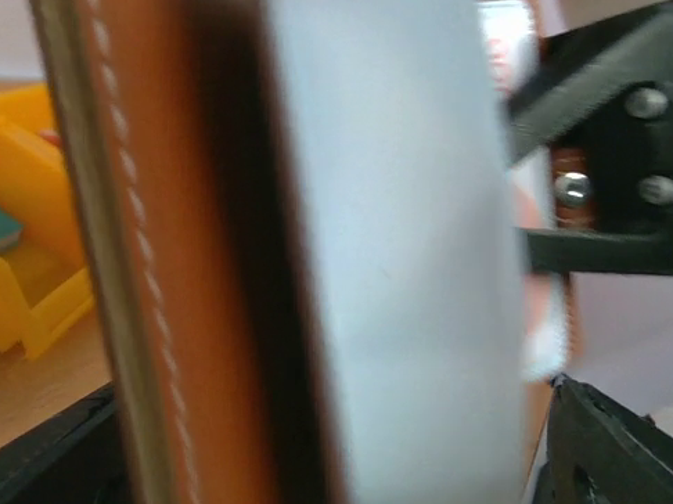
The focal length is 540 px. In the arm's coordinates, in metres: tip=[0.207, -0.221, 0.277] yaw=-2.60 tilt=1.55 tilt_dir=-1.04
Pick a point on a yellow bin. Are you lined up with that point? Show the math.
Yellow bin: at (28, 189)
Where the gripper would land, going straight down: below the image
Gap right in the image ≈ -0.173 m
Gap up in the image ≈ 0.314 m
Image right, in the arm's axes = (cos(yaw), sin(yaw)) = (cos(-2.60), sin(-2.60)) = (-0.857, -0.516)
Image up, in the arm's axes = (-sin(yaw), cos(yaw)) = (0.516, -0.857)
Move = gap right × image right + gap up × image up = -0.173 × (-0.857, -0.516) + 0.314 × (0.516, -0.857) = (0.310, -0.180) m
Goal = tip + move = (0.207, -0.221) + (0.310, -0.180) = (0.517, -0.401) m
Distance to move = √(0.310² + (-0.180)²) = 0.358 m
Lined up (within 0.02 m)? 0.358 ≥ 0.02, so no
